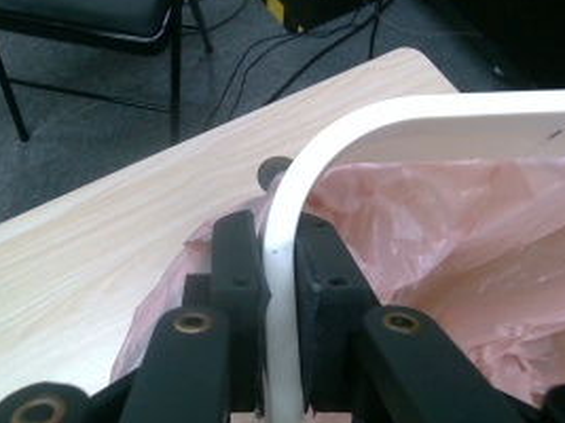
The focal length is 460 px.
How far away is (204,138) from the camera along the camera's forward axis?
490mm

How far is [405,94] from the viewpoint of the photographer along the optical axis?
0.557 m

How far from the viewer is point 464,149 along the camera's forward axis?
0.482 ft

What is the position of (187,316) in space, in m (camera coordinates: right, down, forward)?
(-0.016, 0.017, 0.073)

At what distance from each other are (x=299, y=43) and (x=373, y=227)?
142.3cm

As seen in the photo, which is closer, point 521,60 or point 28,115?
point 28,115

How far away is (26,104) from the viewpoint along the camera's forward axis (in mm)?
1214

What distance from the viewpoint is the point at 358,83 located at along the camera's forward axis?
0.554m

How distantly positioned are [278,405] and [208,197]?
0.386m

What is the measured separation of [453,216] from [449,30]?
5.282 ft

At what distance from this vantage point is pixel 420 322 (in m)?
0.077

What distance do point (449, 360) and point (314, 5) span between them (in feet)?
5.019

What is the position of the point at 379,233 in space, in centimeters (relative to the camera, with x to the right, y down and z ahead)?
(3.0, 0.7, 14.9)

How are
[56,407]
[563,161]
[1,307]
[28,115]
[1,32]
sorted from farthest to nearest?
[1,32]
[28,115]
[1,307]
[563,161]
[56,407]

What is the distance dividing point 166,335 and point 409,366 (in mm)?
36

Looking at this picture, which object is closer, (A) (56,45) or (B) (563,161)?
(B) (563,161)

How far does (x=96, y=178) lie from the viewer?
45.17 inches

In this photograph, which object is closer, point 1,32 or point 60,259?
point 60,259

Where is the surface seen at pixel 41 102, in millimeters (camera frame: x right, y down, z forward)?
(-683, -310, 1224)

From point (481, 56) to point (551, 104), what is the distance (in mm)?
1570

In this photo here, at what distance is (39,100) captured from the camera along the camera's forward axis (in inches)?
48.31

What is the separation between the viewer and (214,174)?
0.473m

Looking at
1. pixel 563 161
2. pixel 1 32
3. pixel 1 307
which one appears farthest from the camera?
pixel 1 32
